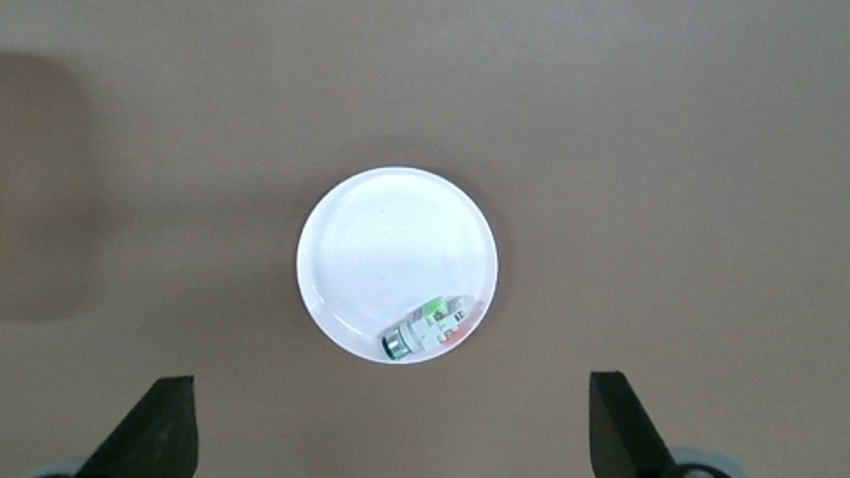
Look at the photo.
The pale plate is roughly 19 cm across.
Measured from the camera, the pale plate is 62 cm away.
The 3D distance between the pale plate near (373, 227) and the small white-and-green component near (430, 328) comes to 10 cm.
